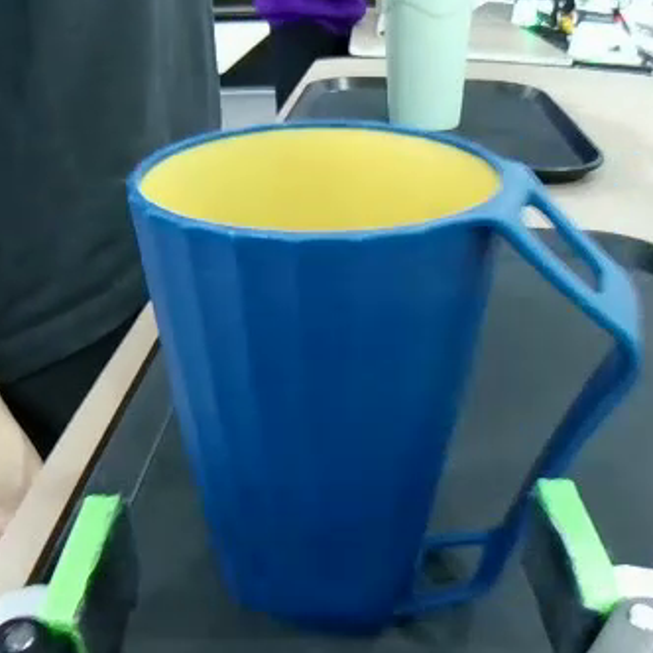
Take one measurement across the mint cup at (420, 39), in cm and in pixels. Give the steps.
True span ~ 7.3 cm
Edges: (386, 39), (469, 39)
Apparent span = 469 - 386 = 83 px
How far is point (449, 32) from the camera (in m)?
0.581
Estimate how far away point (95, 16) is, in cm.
33.9
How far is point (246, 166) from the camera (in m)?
0.170
